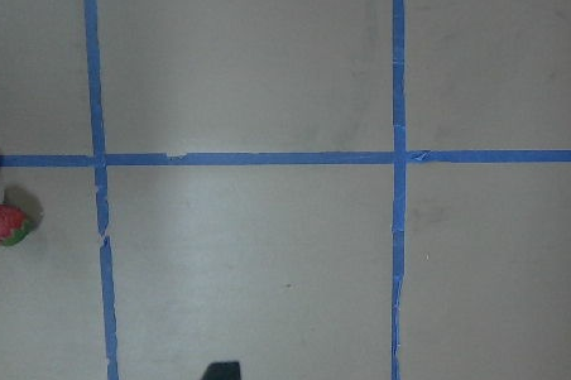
(1) The strawberry at (x=4, y=224) sideways from the fingers: how far? Measure in millimetres. Tell me briefly.
Solution: 299 millimetres left or so.
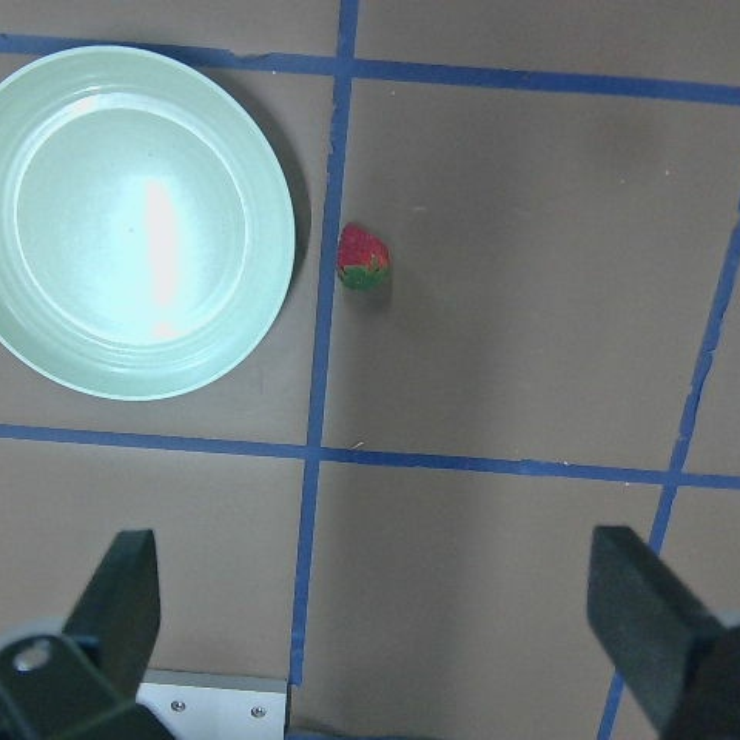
(2) The plate at (x=121, y=222) sideways from the fingers: how far? Measure in millimetres. Tell me briefly.
Solution: 134 millimetres left or so.
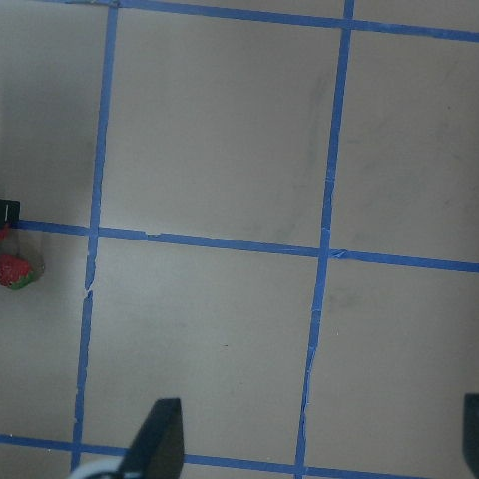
(3) The strawberry at (x=14, y=273) sideways from the fingers: how far? Measure in millimetres. Tell me briefly.
Solution: 285 millimetres left or so.
